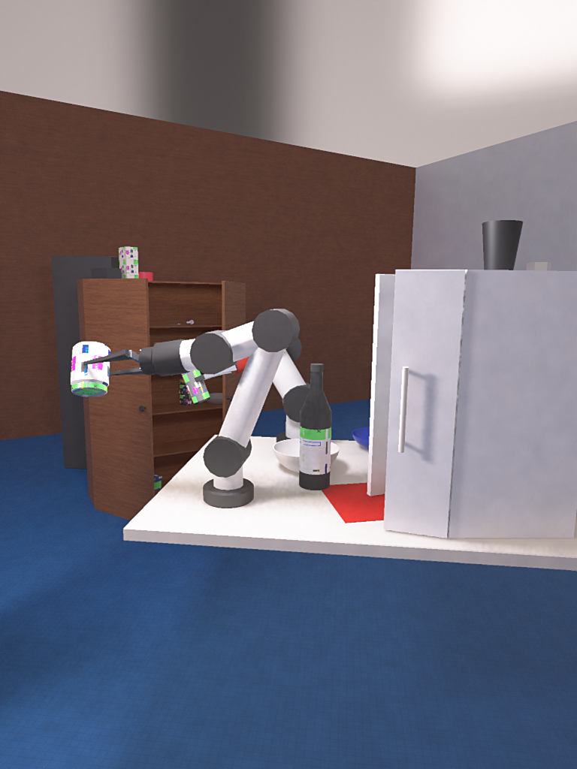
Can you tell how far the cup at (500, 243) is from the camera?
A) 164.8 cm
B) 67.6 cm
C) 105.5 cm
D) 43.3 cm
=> C
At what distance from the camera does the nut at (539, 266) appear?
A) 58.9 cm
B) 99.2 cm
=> B
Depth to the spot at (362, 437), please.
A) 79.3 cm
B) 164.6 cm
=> B
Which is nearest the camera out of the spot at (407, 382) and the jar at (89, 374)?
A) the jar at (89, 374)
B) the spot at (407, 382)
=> B
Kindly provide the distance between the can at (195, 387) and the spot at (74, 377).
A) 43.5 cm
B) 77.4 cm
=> A
